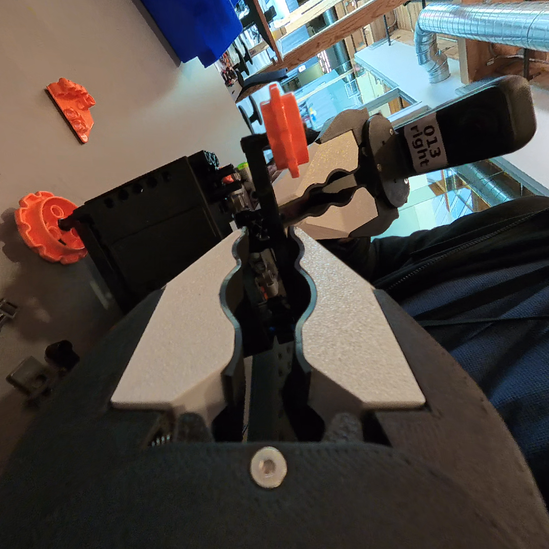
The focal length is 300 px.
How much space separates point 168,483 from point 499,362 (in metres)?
0.315

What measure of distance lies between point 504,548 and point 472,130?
0.740ft

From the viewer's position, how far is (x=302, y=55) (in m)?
3.316

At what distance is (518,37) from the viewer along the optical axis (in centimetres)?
213.0

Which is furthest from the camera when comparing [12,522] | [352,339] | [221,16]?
[221,16]

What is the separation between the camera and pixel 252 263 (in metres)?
0.153

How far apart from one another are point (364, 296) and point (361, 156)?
157mm

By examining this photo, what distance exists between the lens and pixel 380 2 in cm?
305.6

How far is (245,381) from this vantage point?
298mm

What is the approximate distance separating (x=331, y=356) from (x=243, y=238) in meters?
0.066

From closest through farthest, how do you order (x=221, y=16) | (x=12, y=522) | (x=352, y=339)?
(x=12, y=522), (x=352, y=339), (x=221, y=16)

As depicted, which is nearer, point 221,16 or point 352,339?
point 352,339

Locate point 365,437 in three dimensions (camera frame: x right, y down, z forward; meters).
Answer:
(0.019, 0.035, 0.065)

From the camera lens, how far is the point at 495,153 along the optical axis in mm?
192

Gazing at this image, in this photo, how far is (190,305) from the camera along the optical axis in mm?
88

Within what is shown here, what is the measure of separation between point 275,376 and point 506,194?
12.921ft

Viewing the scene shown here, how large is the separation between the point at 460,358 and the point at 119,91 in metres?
0.403

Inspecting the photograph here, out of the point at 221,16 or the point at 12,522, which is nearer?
the point at 12,522

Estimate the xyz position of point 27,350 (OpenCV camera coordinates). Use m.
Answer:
(-0.114, 0.035, 0.136)

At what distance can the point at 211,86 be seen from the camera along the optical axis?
1.695 ft

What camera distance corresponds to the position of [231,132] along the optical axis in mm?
537

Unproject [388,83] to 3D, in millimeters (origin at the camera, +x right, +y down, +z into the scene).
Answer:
(1796, -3017, 4586)
